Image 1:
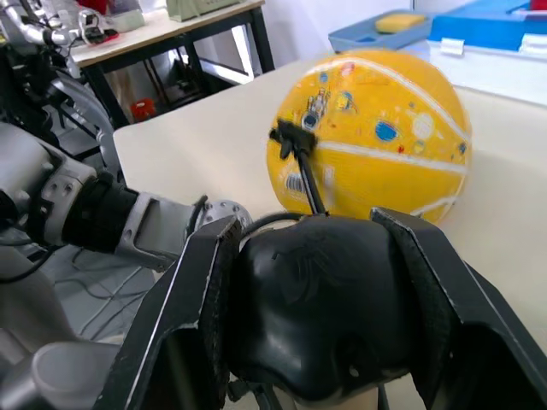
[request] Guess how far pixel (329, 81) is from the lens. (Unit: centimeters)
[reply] Around 24.6 centimeters
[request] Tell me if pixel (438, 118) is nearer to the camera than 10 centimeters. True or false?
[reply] False
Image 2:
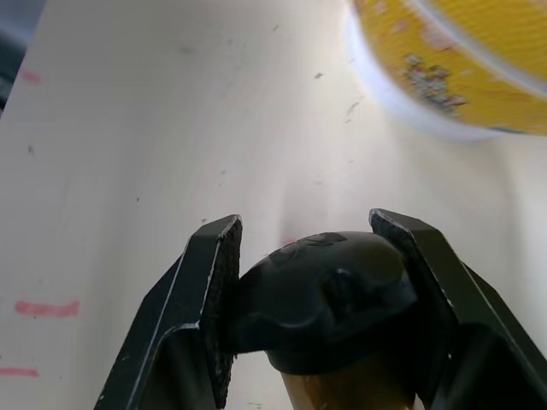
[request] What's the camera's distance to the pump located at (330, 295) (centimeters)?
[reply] Around 6.2 centimeters
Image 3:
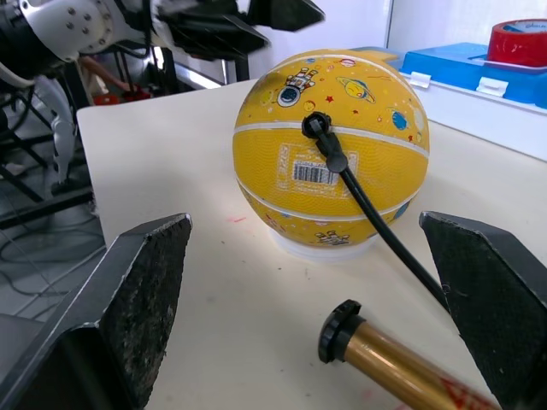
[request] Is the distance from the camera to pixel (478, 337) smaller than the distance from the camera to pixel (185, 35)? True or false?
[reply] True
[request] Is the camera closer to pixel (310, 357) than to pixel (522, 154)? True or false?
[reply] True
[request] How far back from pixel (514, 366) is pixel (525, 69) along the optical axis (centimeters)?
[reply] Around 38.4 centimeters
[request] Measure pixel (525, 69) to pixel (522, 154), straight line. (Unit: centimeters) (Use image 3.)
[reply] Around 11.4 centimeters
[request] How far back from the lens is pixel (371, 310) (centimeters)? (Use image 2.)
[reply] Around 6.1 centimeters
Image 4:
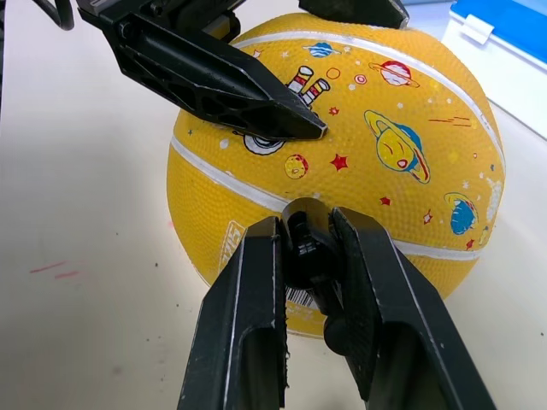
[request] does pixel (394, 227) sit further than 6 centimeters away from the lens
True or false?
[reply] True
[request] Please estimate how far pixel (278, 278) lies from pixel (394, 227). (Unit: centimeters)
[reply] Around 6.5 centimeters
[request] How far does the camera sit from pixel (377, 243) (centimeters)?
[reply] Around 7.5 centimeters
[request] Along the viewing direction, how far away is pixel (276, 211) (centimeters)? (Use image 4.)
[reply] Around 11.9 centimeters
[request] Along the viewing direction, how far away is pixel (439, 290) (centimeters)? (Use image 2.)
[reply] Around 6.1 centimeters
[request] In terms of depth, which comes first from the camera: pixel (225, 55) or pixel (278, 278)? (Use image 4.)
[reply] Pixel (278, 278)
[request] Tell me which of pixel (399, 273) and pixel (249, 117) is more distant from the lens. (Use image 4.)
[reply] Pixel (249, 117)
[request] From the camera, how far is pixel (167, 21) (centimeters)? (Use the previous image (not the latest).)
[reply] Around 22.4 centimeters
